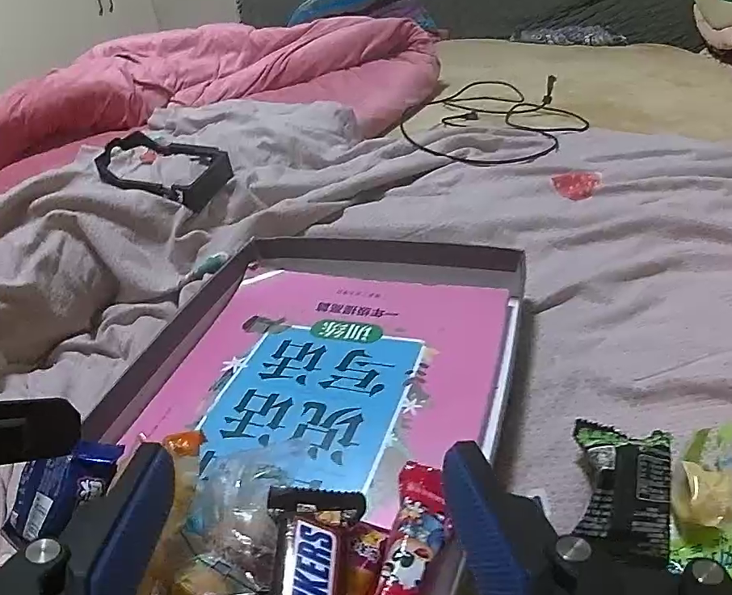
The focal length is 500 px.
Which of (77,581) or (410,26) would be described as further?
(410,26)

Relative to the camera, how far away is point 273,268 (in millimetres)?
399

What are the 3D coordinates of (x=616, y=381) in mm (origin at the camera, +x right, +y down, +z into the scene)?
(144, 46, 255)

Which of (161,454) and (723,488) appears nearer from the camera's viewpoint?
(161,454)

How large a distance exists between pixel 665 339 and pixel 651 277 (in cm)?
7.5

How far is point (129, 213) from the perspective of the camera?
435mm

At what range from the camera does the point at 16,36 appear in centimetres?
171.1

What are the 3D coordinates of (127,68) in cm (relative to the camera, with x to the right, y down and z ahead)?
(-42.8, -43.2, 76.9)

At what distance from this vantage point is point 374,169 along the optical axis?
0.538 meters

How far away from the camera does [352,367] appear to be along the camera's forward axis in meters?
0.305

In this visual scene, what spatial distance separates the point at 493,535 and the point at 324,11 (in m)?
2.221

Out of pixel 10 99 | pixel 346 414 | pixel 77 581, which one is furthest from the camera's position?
pixel 10 99

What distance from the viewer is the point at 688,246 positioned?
35.0 centimetres

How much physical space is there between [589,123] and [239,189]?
553mm

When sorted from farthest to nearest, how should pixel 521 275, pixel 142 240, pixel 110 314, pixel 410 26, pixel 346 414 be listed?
pixel 410 26, pixel 142 240, pixel 110 314, pixel 521 275, pixel 346 414

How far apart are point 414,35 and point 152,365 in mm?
931

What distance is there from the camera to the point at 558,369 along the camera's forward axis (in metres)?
0.276

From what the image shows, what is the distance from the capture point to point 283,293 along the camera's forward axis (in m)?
0.379

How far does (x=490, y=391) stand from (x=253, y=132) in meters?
0.471

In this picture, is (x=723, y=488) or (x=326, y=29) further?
(x=326, y=29)

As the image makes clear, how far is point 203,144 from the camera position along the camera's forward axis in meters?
0.580

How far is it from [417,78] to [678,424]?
85.6cm

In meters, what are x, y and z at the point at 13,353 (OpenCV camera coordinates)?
(-0.314, 0.048, 0.361)
